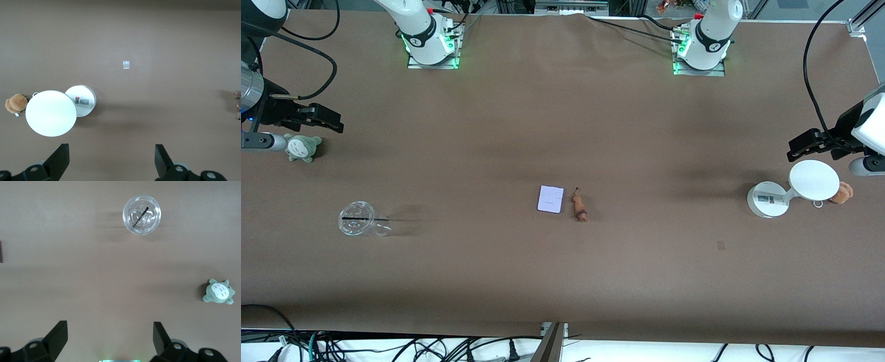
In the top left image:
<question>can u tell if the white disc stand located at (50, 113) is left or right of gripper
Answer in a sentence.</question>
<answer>I'm going with left.</answer>
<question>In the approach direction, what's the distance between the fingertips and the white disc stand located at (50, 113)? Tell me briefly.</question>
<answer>19.3 cm from the fingertips.</answer>
